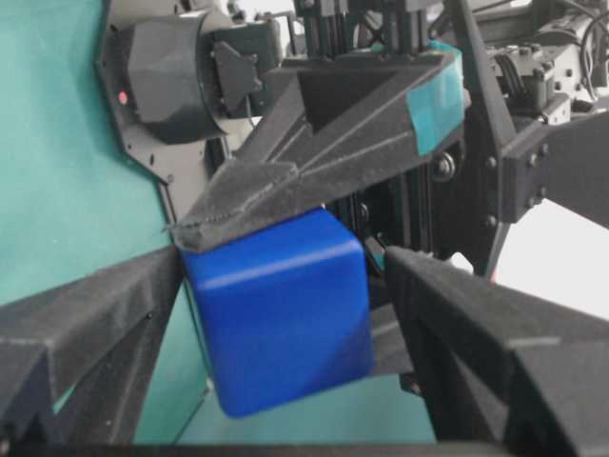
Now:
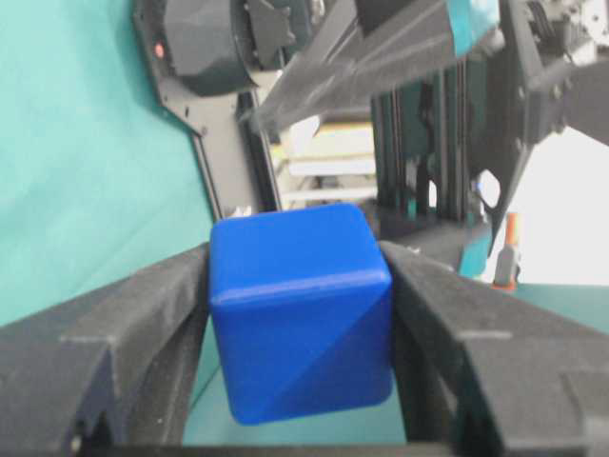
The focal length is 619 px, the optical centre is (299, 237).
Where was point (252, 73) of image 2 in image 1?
[219, 121]
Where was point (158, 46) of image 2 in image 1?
[121, 93]
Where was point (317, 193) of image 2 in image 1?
hidden
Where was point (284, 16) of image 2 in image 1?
[251, 63]
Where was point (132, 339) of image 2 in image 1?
on the gripper
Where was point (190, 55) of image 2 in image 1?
[155, 102]
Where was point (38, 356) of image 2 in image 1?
on the gripper
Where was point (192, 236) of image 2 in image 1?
hidden
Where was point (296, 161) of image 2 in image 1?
hidden
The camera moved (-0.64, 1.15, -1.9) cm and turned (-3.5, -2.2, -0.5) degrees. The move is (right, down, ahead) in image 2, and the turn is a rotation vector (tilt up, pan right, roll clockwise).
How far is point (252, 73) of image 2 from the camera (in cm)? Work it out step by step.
In image 1: (219, 121)
Lens distortion: small
With the camera's turn undone = (219, 121) rotated by (3.5, 2.2, 0.5) degrees = (243, 81)
Shift in x = 243 − 252 = -9 px, too small to triangulate
Estimated depth ≈ 59.7 cm
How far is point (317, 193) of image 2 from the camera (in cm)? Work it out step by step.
In image 1: hidden, so can't triangulate
Estimated depth ≈ 187.0 cm
